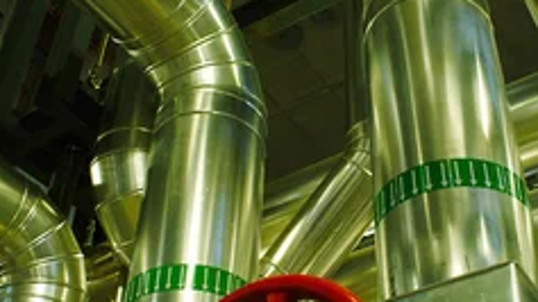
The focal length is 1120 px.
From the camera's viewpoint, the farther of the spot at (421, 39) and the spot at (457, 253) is the spot at (421, 39).
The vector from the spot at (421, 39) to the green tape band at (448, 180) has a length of 0.51 m.
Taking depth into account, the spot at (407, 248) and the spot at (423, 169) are 0.22 m apart.
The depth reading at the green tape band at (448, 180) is 2.71 m.
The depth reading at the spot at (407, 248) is 2.64 m.
